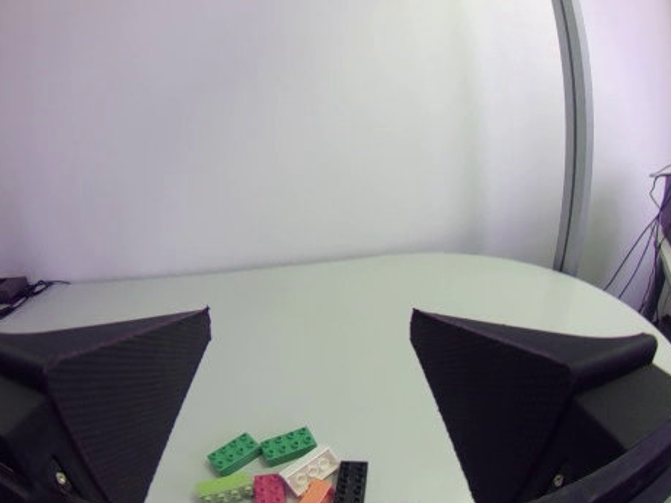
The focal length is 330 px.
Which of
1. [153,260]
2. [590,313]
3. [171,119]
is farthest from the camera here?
[153,260]

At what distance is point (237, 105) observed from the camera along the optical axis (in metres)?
0.694

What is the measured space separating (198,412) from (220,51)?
2.429ft

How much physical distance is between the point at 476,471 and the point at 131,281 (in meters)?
0.997

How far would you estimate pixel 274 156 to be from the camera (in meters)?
0.750

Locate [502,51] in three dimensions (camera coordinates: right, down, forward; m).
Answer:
(0.443, -0.505, 0.662)

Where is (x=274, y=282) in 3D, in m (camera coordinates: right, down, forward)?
(-0.143, 0.074, 0.771)

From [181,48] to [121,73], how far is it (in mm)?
181

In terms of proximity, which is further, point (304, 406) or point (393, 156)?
point (393, 156)

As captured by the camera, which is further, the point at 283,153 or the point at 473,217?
the point at 473,217

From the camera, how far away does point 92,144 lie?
692 millimetres

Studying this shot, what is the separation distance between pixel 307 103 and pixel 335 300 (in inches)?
17.43

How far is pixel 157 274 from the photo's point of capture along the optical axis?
0.857m

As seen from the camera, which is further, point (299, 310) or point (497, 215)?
point (497, 215)

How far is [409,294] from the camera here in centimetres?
66.5

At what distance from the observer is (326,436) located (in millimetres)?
374

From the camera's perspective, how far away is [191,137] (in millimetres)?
715

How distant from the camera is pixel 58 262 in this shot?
0.825m

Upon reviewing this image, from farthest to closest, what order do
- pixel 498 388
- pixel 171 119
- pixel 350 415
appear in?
pixel 171 119 > pixel 350 415 > pixel 498 388

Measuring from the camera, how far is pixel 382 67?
2.225ft

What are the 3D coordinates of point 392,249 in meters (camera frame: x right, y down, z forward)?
(0.149, -0.005, 0.863)

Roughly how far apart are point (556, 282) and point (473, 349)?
702 millimetres

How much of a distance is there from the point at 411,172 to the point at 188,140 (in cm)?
55.2
